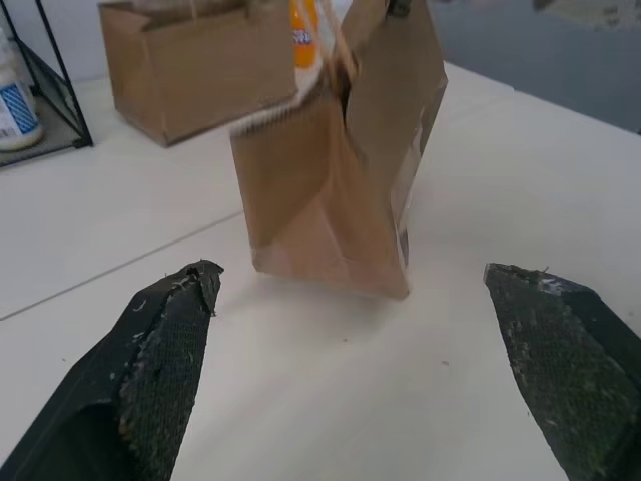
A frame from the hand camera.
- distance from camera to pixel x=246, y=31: 0.458 metres.
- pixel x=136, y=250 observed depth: 0.336 metres.
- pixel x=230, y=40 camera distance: 0.448 metres.
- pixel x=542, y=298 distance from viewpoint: 0.078 metres.
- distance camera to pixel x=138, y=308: 0.073 metres.
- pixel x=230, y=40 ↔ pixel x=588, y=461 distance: 0.490 metres.
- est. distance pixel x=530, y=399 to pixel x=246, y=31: 0.486 metres.
